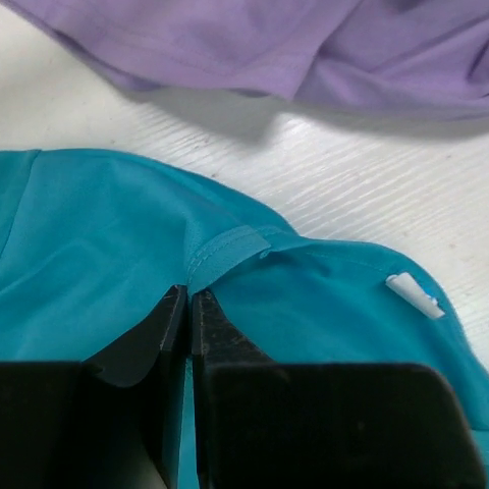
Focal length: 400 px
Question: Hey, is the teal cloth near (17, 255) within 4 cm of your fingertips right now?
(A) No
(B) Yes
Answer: (A) No

